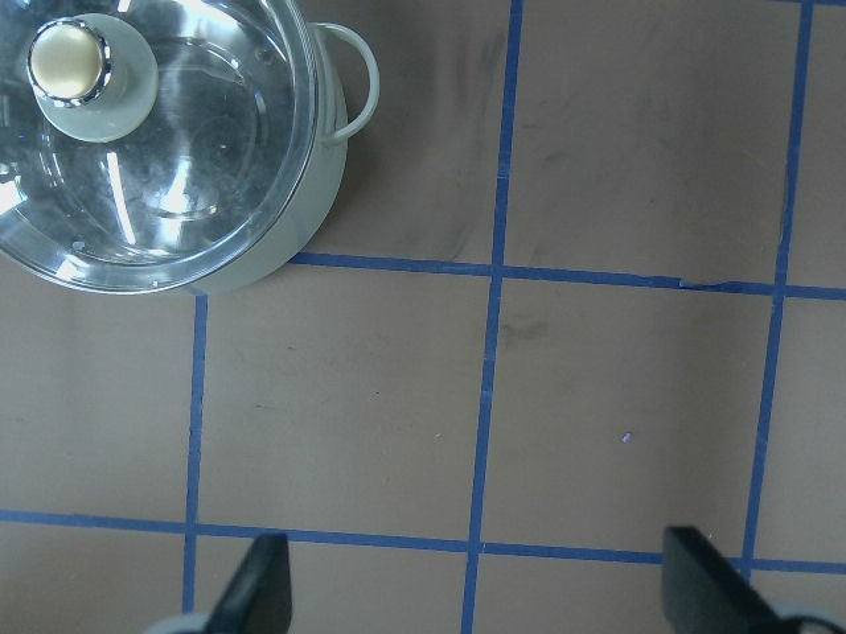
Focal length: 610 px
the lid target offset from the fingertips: Left: 16.0 centimeters; up: 17.0 centimeters; forward: 25.7 centimeters.
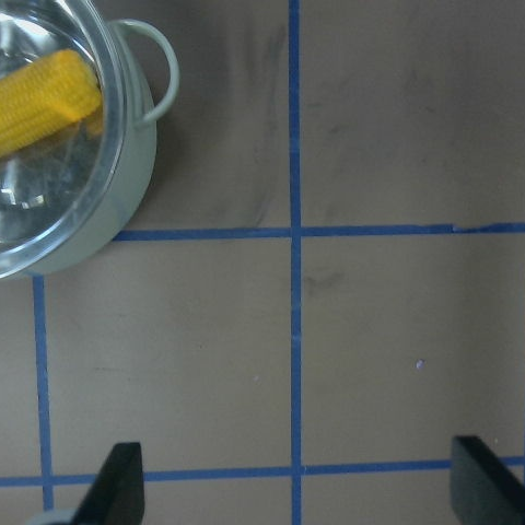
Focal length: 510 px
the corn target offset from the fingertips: Left: 15.4 centimeters; up: 15.8 centimeters; forward: 20.7 centimeters.
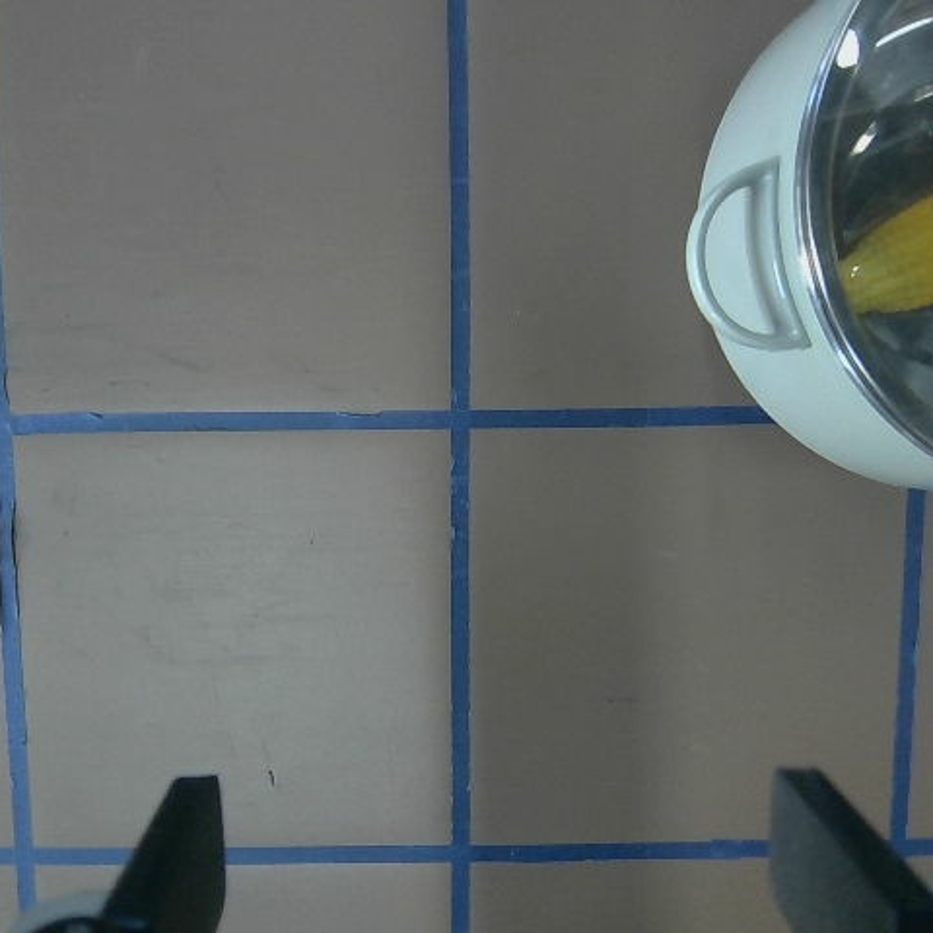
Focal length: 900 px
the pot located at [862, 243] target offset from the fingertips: Right: 17.9 centimeters; up: 13.0 centimeters; forward: 24.3 centimeters.
